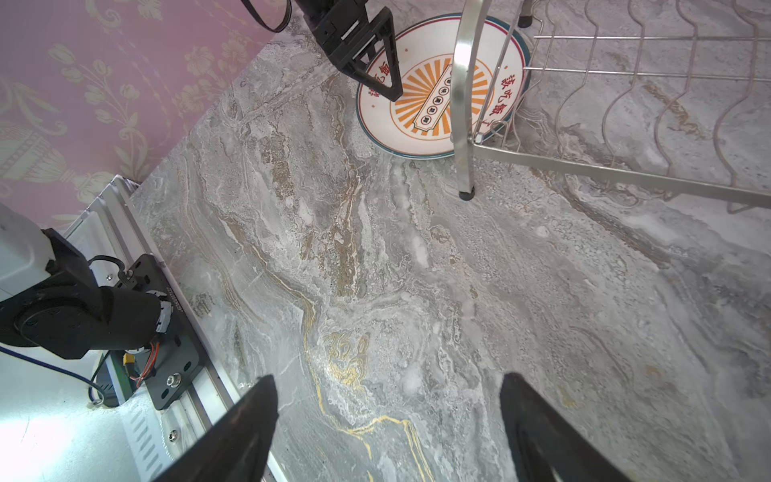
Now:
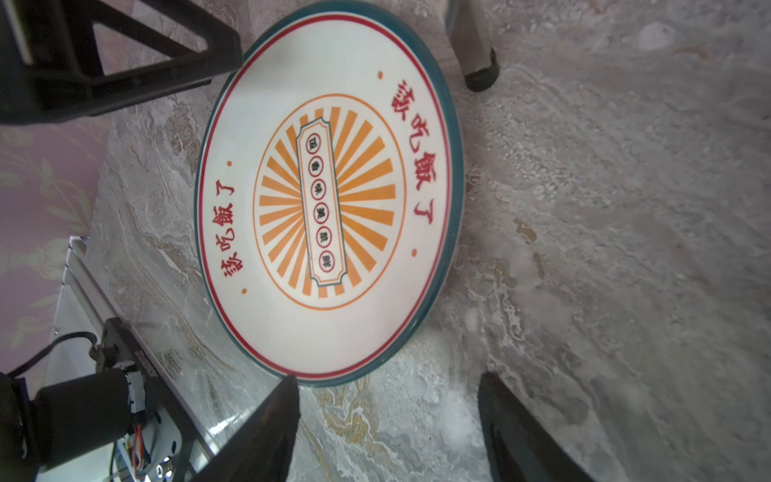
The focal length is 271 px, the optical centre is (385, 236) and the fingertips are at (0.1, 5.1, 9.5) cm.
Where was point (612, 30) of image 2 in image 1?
[529, 221]
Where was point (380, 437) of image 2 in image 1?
[364, 382]
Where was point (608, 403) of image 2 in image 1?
[488, 380]
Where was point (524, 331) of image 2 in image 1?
[460, 339]
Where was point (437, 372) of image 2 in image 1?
[410, 351]
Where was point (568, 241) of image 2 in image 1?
[490, 302]
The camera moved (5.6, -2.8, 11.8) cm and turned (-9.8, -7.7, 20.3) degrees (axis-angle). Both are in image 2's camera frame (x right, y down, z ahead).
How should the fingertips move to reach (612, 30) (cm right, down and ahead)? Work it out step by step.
Same point in image 1: (529, 221)
Lens distortion: small, but non-square pixels can throw off triangulation
Depth by eye ≈ 11.0 cm
Right of the camera ≈ 9.3 cm
Down from the camera ≈ -7.8 cm
From the fingertips = (right, down, depth) − fingertips = (9.3, -7.8, 11.0) − (0.1, 5.1, 9.5) = (9.2, -12.9, 1.5) cm
Would closing now pinch that exact spot? no
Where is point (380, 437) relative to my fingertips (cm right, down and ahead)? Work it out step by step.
Same point in image 1: (364, 382)
Lens distortion: small
Corrected for the turn = (364, 382) rotated by (9.8, 7.7, -20.3) degrees = (441, 321)
Disparity in y = 321 − 437 = -116 px
Pixels from centre = 321 − 236 = 85 px
Depth = (focal length × move down − pixels from centre × move ahead) ÷ disparity = (271 × (-2.8) − 85 × 11.8) ÷ (-116) = (-758.8 − 1003) ÷ (-116) = -1761.8 ÷ (-116) = 15.2 cm
Right of the camera ≈ -0.3 cm
Down from the camera ≈ 10.5 cm
From the fingertips = (right, down, depth) − fingertips = (-0.3, 10.5, 15.2) − (0.1, 5.1, 9.5) = (-0.4, 5.4, 5.7) cm
Would closing now pinch that exact spot? no
